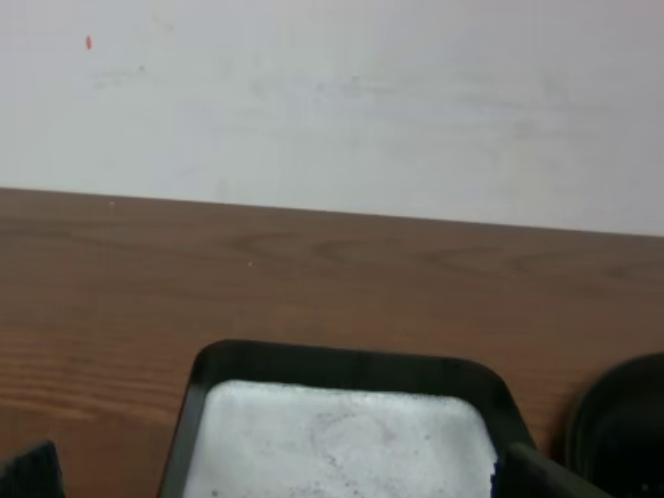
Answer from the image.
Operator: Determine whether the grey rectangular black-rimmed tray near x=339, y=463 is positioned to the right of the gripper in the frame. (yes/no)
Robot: Yes
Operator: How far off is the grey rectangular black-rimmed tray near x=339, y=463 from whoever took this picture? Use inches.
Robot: 11.0 inches
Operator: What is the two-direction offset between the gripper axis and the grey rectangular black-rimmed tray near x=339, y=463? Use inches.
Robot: Right: 1.3 inches; down: 5.4 inches
